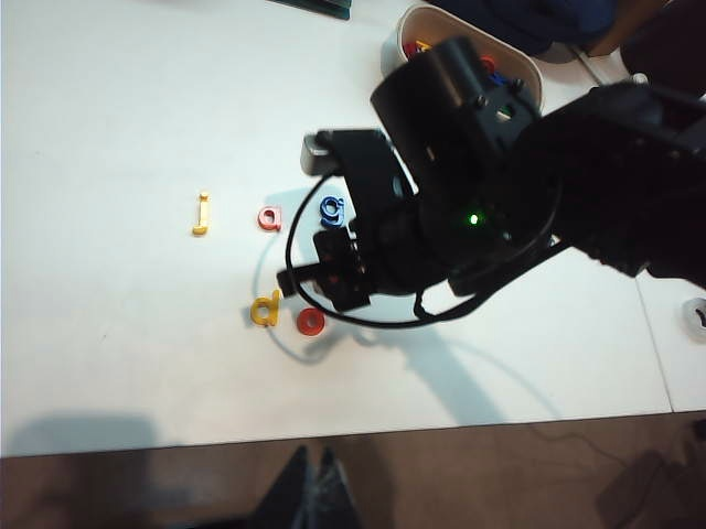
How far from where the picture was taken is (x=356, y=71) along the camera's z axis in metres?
0.574

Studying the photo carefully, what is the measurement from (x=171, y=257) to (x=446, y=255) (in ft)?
0.849

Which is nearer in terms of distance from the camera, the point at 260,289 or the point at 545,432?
the point at 260,289

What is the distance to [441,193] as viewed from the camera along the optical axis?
0.251 metres

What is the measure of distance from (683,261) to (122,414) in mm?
367

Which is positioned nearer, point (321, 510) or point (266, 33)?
point (321, 510)

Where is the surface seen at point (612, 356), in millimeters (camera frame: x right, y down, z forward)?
(275, 100, 552)

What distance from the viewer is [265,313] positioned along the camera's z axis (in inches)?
17.15

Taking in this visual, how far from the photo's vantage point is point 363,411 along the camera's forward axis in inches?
17.08

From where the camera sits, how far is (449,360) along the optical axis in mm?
481

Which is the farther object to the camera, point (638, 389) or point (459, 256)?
point (638, 389)

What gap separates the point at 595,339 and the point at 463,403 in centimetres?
18.7

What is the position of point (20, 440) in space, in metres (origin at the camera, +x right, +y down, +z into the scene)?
(-0.236, 0.121, 0.346)

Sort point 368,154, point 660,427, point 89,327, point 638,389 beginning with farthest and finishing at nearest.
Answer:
point 660,427 > point 638,389 > point 89,327 > point 368,154

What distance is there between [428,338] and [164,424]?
0.241 meters

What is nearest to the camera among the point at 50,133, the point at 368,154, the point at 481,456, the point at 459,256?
the point at 459,256

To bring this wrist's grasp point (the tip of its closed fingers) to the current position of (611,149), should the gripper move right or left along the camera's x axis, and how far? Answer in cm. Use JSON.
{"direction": "right", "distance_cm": 9.9}

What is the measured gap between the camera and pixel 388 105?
0.253m

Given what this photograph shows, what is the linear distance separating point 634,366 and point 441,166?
0.439 metres

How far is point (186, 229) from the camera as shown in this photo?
439mm

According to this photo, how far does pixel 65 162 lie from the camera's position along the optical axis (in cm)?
42.5

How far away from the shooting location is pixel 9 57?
1.446 feet

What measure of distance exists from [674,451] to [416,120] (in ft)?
4.282

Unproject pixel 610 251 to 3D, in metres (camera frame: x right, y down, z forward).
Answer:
(0.097, -0.005, 0.197)

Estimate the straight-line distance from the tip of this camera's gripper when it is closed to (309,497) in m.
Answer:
0.005

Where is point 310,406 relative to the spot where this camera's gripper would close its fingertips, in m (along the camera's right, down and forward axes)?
(-0.034, 0.080, 0.325)

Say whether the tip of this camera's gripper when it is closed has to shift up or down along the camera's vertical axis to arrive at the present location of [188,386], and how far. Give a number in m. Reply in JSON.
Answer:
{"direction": "down", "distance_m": 0.057}
